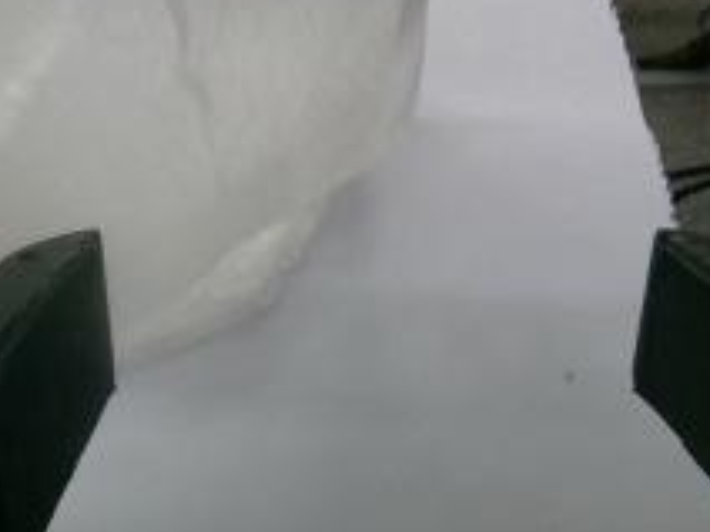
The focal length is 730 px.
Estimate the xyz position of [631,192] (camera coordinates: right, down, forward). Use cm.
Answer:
(7.0, -1.9, 18.7)

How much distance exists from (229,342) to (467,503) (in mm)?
65

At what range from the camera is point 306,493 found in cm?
14.2

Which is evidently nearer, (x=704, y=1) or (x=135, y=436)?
(x=135, y=436)

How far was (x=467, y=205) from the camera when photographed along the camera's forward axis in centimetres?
19.0

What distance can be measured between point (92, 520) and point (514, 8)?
0.686ft

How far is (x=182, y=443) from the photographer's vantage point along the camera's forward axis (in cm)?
15.2

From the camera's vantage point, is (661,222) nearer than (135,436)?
No

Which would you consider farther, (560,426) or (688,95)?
(688,95)

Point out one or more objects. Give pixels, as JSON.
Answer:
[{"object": "bag", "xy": [11, 85]}]

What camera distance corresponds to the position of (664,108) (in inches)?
50.21

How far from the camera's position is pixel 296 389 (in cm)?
15.8

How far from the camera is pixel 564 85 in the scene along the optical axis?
0.723ft

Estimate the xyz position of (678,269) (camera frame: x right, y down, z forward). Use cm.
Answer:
(4.0, 0.0, 9.2)

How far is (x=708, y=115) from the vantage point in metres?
1.254

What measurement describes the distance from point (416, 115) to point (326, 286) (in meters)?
0.070

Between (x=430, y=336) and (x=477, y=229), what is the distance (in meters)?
0.035

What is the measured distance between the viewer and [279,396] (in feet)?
0.515
